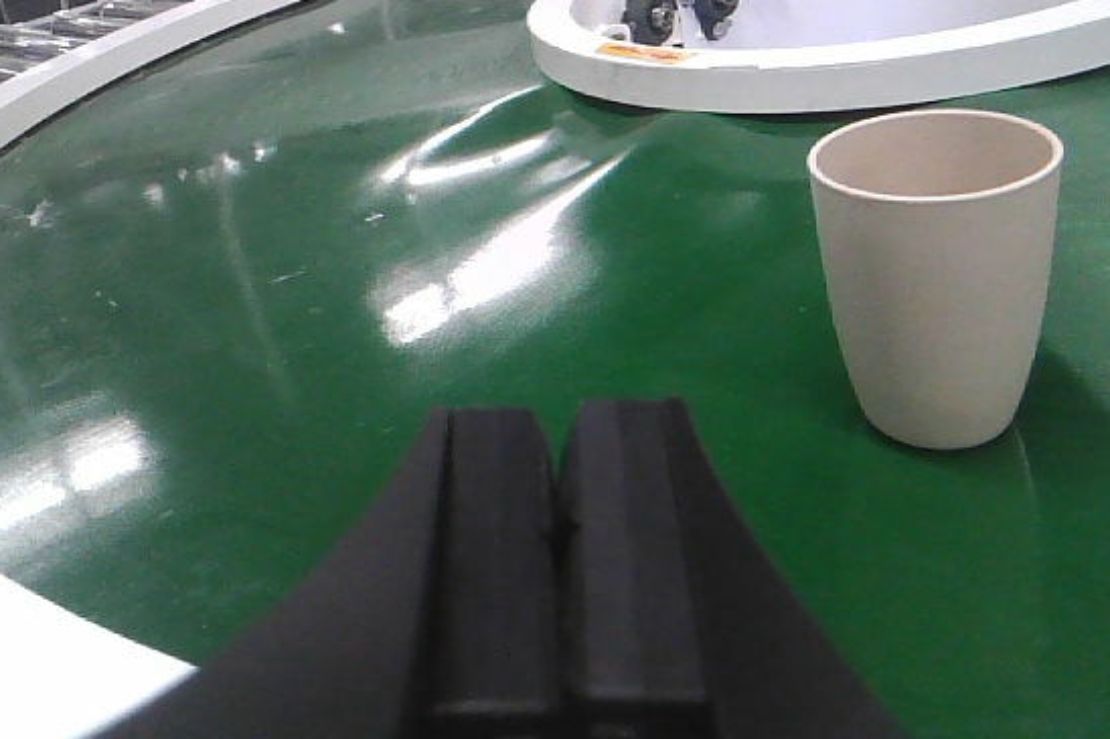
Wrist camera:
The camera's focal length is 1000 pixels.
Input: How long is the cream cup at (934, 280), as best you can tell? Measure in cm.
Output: 11.8
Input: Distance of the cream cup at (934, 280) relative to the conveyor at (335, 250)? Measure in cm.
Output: 37.6
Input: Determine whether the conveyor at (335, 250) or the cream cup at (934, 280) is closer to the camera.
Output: cream cup
